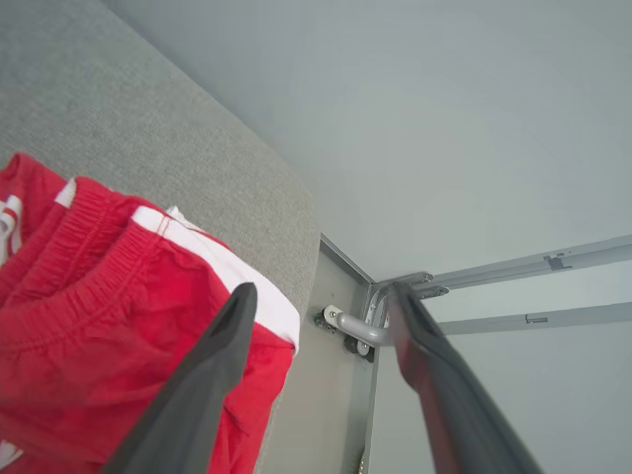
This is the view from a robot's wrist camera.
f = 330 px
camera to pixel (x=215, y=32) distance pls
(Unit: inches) 18.4 in
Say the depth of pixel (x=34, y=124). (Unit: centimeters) 20.6 cm
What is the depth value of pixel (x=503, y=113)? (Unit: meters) 0.425 m
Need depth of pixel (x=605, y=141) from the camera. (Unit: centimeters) 40.3 cm
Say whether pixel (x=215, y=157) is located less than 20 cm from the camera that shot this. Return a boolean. False
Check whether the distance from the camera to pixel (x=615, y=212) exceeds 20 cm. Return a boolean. True
